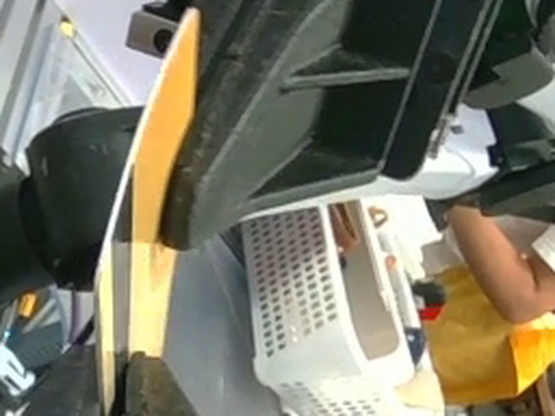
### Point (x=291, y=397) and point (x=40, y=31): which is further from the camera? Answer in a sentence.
Point (x=291, y=397) is more distant.

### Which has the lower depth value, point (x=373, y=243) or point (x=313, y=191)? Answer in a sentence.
Point (x=313, y=191) is closer.

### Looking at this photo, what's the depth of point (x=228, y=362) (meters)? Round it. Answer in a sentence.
It's about 0.85 m away.

